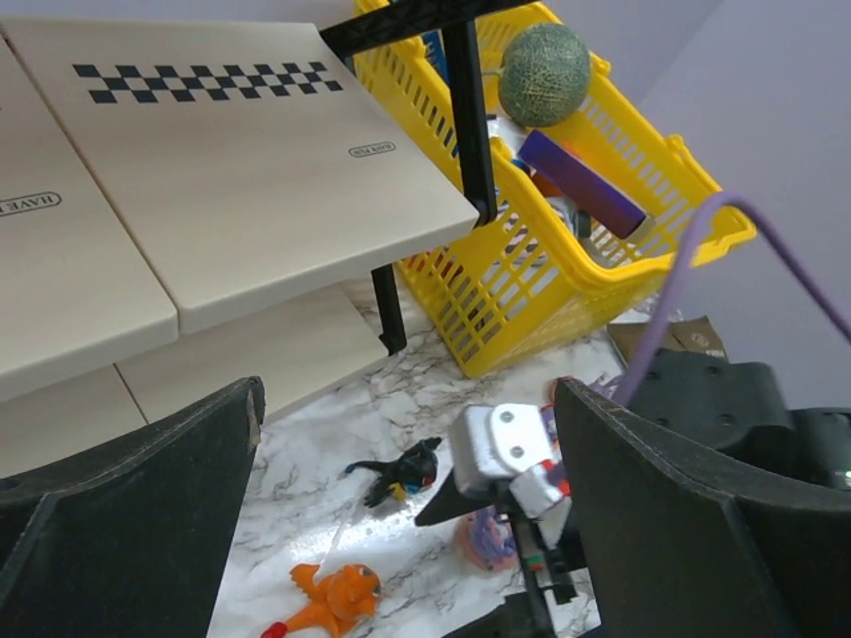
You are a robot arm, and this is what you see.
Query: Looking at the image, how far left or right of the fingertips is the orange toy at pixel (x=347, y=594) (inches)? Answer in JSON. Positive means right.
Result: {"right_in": -2.1}
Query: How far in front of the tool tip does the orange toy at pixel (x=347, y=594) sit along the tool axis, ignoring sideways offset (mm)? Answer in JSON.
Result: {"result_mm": 10}
